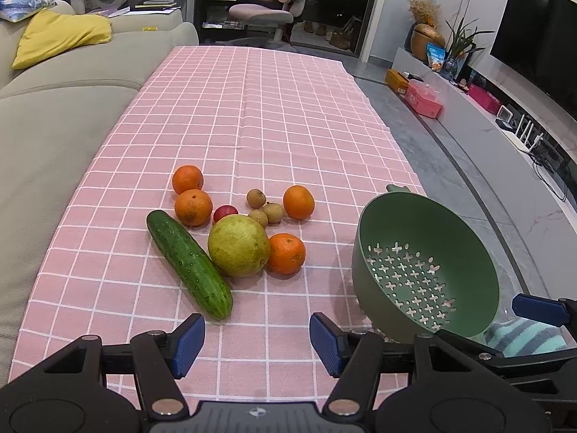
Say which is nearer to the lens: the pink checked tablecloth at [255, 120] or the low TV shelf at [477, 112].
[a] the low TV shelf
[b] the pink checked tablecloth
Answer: [b] the pink checked tablecloth
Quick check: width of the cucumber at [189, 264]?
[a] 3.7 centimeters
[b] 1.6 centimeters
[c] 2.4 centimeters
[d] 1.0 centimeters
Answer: [a] 3.7 centimeters
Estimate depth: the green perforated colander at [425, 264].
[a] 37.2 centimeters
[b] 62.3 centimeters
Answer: [a] 37.2 centimeters
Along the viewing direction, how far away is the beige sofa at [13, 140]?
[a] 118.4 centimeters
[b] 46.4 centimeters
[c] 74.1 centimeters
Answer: [b] 46.4 centimeters
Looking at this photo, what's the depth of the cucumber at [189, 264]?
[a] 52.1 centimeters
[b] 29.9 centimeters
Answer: [b] 29.9 centimeters
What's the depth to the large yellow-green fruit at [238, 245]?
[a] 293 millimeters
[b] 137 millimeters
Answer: [a] 293 millimeters
